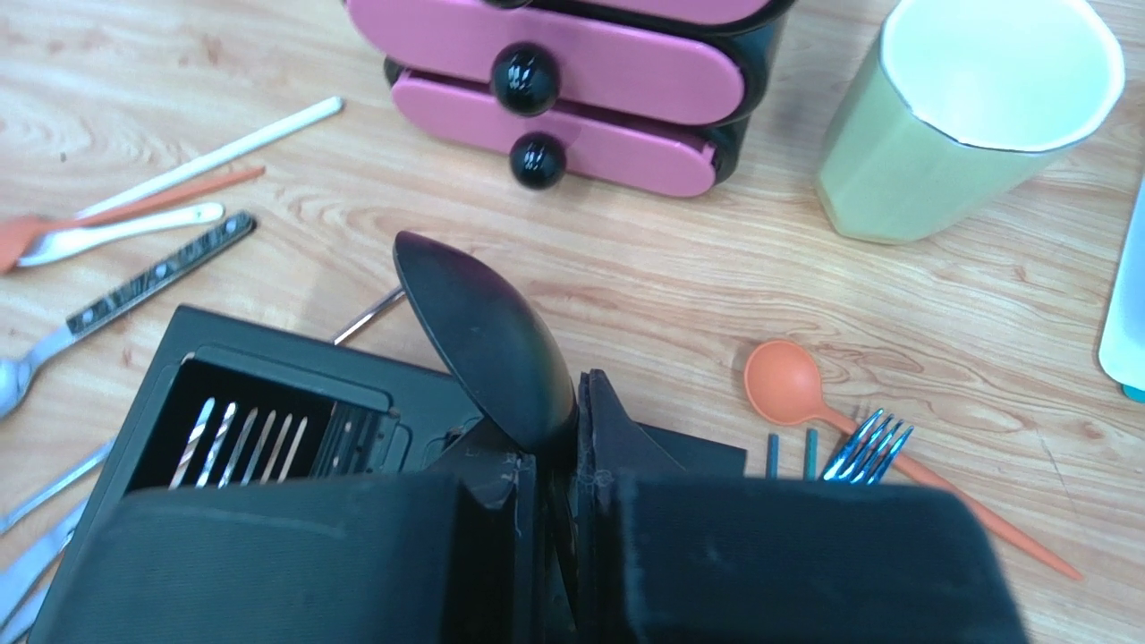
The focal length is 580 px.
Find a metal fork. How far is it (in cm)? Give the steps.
Location: (860, 463)
Edge pixels: (849, 439), (888, 467)
Apparent size = √((888 - 849)² + (467 - 439)²) = 48 px
Actual size ≈ 2.2 cm
Depth = focal length × actual size / apparent size = 580 × 2.2 / 48 = 26.6 cm
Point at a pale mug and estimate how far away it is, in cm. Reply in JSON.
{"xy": [988, 86], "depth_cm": 23.4}
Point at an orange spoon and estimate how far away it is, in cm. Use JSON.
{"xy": [781, 372], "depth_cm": 28.7}
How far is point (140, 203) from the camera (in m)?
0.353
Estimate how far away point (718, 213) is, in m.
0.327
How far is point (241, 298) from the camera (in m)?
0.333
